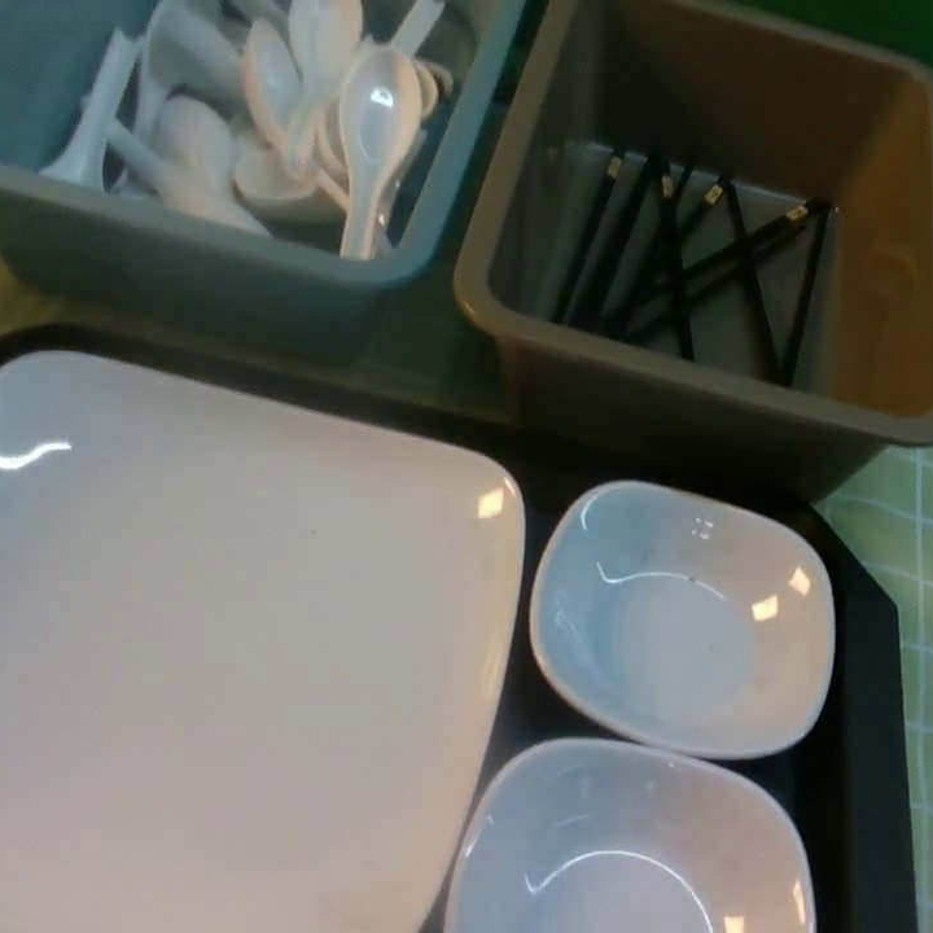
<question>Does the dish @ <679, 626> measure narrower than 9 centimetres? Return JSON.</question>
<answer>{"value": false}</answer>
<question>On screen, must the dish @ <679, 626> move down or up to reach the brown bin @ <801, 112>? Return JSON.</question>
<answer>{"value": "up"}</answer>
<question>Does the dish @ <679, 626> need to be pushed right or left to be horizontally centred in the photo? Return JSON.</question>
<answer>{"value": "left"}</answer>
